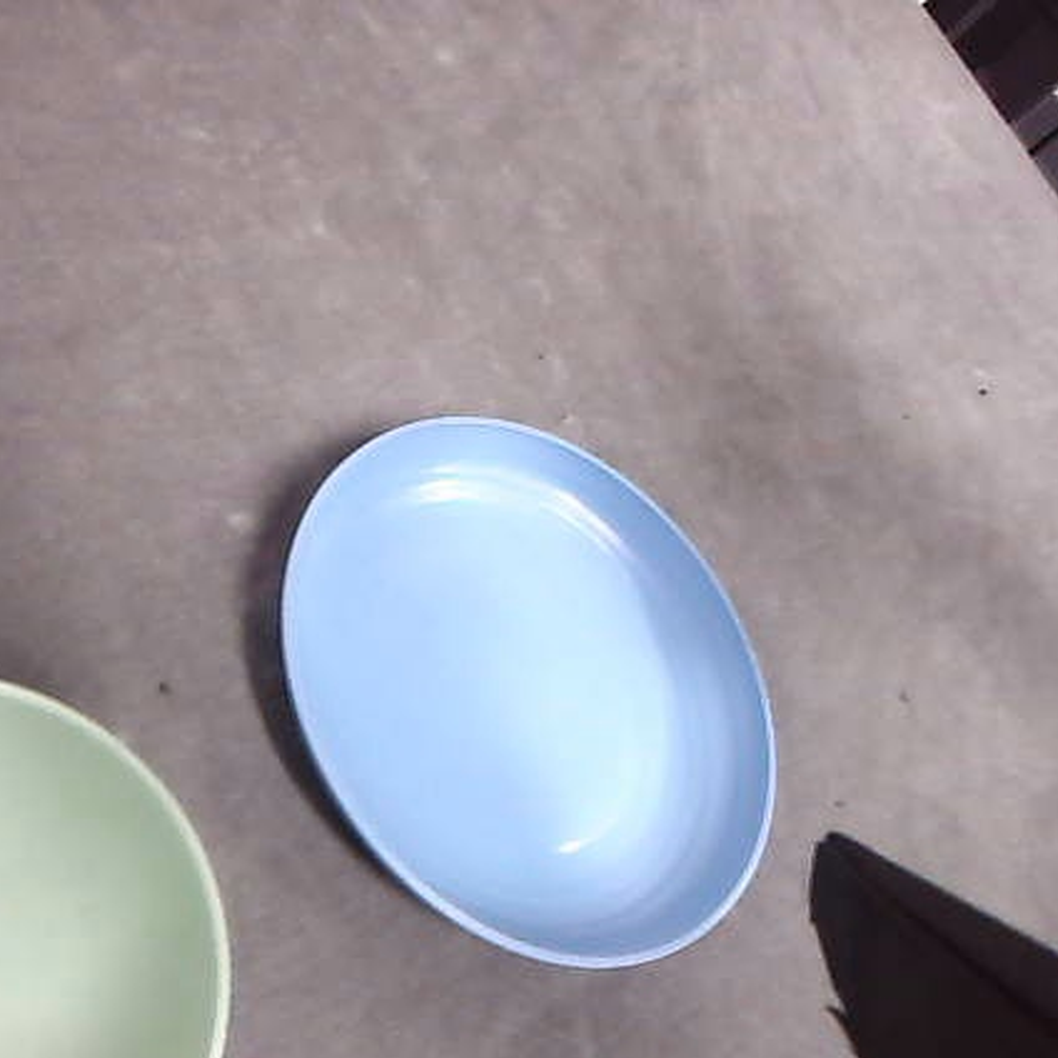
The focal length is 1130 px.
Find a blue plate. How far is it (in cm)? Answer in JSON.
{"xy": [520, 662], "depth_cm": 40.8}
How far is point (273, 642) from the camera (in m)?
0.372
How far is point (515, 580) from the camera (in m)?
0.421
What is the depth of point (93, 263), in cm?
40.4
